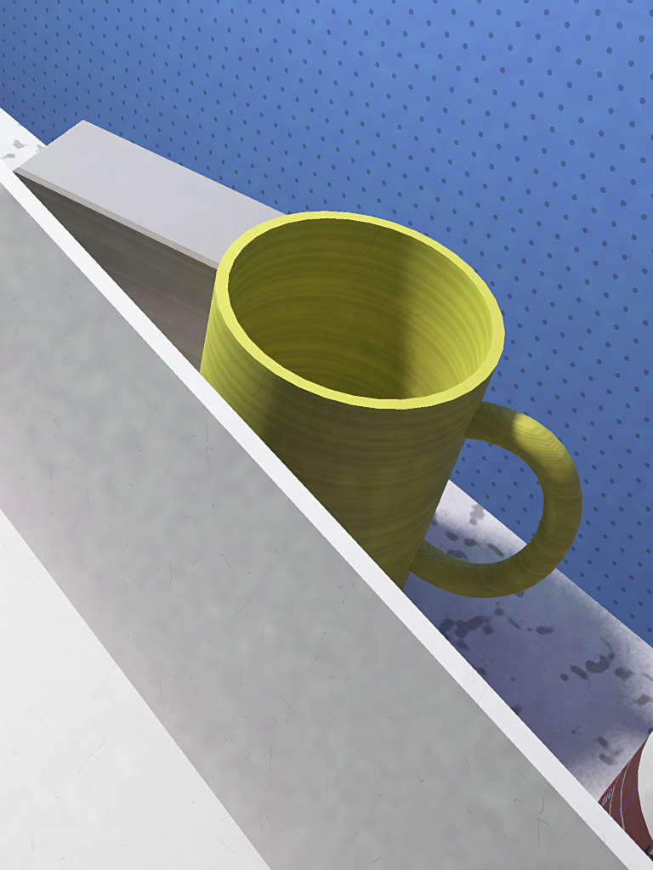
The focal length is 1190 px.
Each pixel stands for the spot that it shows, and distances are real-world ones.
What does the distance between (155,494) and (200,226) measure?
0.130 meters

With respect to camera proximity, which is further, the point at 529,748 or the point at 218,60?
the point at 218,60

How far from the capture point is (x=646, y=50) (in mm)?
422

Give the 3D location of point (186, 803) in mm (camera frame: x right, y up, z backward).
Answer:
(-35, -93, -301)

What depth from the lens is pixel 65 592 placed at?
33.4cm

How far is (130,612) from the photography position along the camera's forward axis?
30.3 cm

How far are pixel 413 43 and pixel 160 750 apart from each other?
0.316m

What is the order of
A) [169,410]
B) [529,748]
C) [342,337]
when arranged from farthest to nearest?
[342,337] → [169,410] → [529,748]

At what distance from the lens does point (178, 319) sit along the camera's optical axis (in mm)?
380

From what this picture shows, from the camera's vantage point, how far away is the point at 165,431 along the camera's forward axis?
9.87 inches

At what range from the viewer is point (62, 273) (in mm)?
261

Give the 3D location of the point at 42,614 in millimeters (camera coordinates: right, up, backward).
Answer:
(-79, -50, -330)

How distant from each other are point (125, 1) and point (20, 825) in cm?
45.3

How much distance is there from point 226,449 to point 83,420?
0.201 feet

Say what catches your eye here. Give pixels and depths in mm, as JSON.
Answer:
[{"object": "mug", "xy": [378, 344], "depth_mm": 345}]

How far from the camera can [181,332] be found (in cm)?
38.3

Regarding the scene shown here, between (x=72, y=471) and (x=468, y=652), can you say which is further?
(x=468, y=652)

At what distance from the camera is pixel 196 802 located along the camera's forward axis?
11.87 inches
